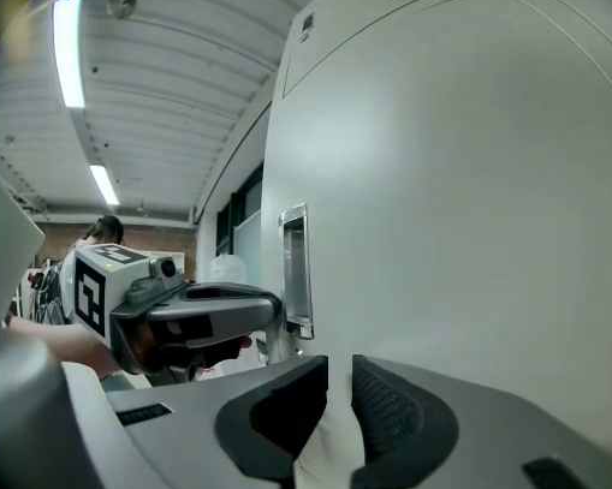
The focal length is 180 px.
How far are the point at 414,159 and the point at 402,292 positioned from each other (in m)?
0.07

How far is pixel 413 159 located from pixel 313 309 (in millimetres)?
119

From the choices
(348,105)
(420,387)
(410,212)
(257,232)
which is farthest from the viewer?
(257,232)

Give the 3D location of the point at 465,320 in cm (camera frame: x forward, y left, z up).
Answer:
(5.5, -6.8, -3.1)

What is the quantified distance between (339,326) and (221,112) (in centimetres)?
248.4

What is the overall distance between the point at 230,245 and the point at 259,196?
960 millimetres

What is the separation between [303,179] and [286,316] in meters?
0.12

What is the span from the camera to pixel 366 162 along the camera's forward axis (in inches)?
4.27

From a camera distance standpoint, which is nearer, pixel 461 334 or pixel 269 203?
pixel 461 334

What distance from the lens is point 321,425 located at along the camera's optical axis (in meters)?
0.11

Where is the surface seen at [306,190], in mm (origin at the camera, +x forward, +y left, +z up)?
(154, 1, 46)

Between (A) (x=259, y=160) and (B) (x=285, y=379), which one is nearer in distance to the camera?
(B) (x=285, y=379)

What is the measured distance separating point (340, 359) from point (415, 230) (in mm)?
95

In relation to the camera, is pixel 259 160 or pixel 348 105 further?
pixel 259 160

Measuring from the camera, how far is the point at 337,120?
134 millimetres

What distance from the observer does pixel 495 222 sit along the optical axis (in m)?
0.05

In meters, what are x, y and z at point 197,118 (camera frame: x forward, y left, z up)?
(1.815, 1.271, 1.450)

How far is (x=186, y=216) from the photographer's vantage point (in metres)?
4.23

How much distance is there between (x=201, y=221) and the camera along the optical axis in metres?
3.88

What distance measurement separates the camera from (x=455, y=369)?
0.05 metres

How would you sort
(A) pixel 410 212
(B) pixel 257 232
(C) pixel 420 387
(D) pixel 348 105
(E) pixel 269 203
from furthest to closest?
(B) pixel 257 232 > (E) pixel 269 203 > (D) pixel 348 105 > (A) pixel 410 212 > (C) pixel 420 387

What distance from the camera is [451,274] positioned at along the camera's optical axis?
0.06 meters

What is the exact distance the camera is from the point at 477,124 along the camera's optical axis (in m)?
0.06
